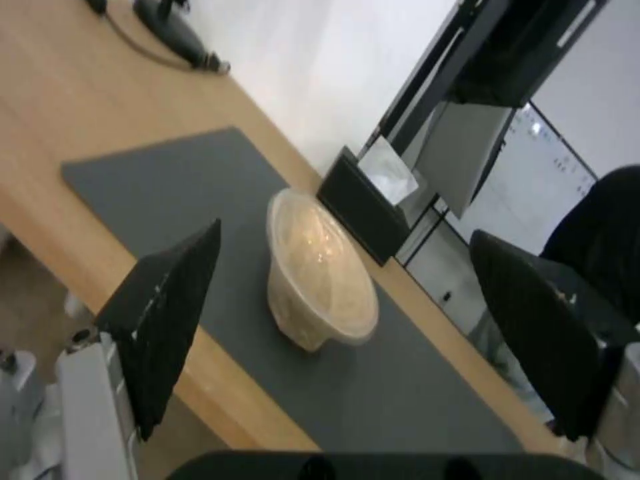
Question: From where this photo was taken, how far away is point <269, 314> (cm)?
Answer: approximately 34.9 cm

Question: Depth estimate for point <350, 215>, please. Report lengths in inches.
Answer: approximately 28.3 in

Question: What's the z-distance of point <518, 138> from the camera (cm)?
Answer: approximately 252.2 cm

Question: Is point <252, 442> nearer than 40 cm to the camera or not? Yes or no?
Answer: yes

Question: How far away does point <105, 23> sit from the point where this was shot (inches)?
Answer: approximately 19.6 in

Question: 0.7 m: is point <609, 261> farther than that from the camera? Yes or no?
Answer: yes

